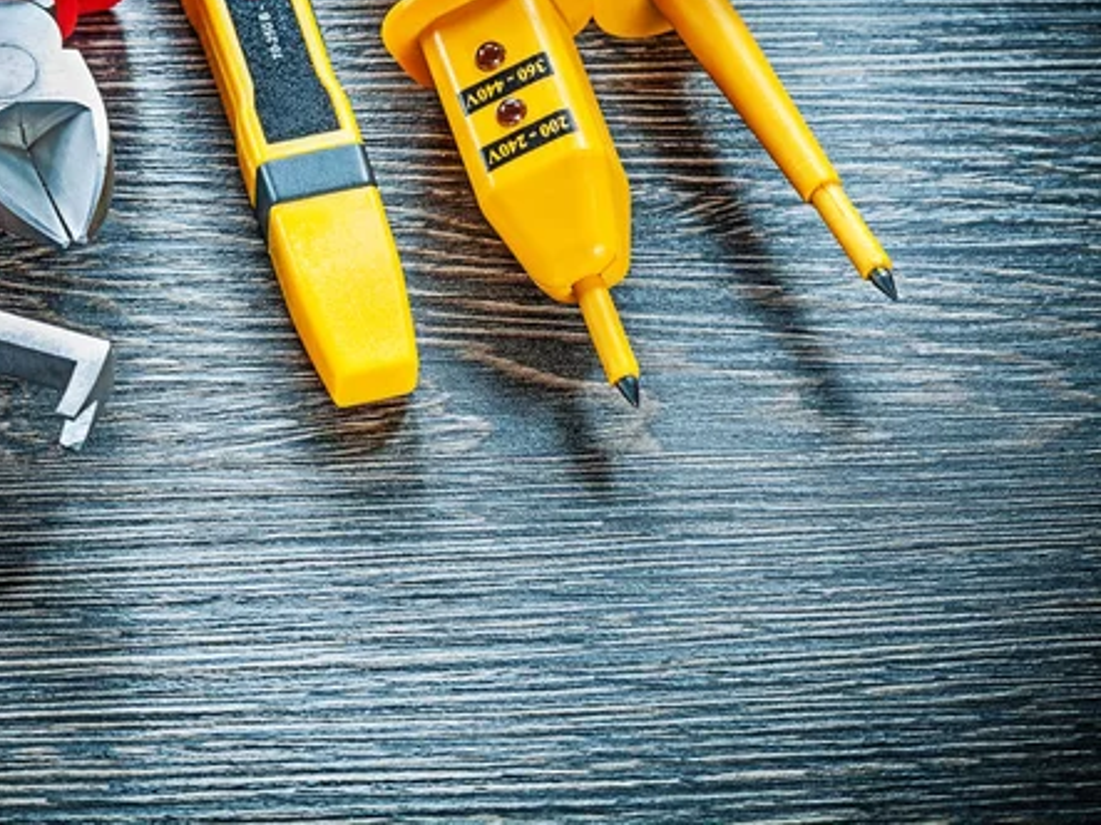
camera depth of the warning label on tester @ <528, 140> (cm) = 54
